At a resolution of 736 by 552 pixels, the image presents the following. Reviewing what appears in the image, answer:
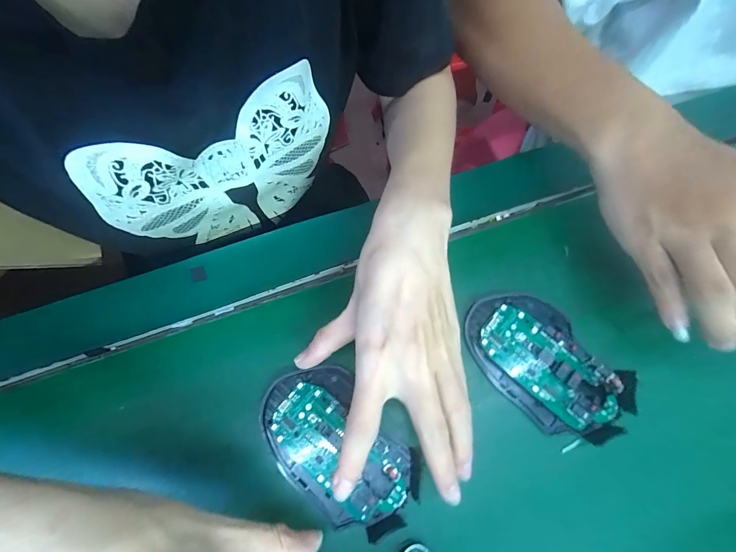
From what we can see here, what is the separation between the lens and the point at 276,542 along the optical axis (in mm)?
176

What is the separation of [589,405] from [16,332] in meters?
0.43

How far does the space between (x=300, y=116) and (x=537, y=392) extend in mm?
250

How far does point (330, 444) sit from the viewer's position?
0.721ft

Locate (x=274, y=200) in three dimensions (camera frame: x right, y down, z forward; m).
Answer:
(-0.082, -0.066, 0.290)

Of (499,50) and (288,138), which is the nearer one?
(288,138)

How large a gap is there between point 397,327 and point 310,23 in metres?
0.19

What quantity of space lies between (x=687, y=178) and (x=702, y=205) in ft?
0.06

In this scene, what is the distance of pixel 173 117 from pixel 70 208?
0.300 ft

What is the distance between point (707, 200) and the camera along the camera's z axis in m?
0.18

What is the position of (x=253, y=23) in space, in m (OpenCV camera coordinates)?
(-0.065, -0.144, 0.189)

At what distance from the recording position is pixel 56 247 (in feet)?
1.02

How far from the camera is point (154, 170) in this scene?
0.20m

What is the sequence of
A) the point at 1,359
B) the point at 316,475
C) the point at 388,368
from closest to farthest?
the point at 388,368 < the point at 316,475 < the point at 1,359

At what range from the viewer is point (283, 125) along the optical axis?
0.23 meters

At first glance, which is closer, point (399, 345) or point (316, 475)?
point (399, 345)

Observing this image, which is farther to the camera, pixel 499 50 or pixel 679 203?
pixel 499 50

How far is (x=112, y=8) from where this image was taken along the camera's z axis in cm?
15.7

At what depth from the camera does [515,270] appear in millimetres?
311

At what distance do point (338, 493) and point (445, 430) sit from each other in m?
0.07

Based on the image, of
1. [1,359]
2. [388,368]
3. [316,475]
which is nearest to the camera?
[388,368]

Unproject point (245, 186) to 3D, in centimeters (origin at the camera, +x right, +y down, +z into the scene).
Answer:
(-9.1, -6.7, 24.8)

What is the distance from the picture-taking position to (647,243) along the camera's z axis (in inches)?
8.13
